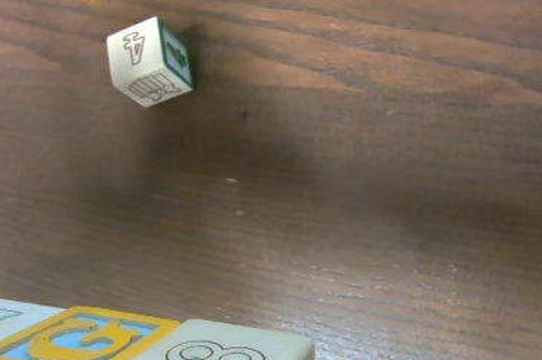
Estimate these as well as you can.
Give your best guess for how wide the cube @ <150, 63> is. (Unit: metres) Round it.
I'd say 0.04m.
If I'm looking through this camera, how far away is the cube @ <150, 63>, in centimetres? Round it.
About 23cm from the camera.
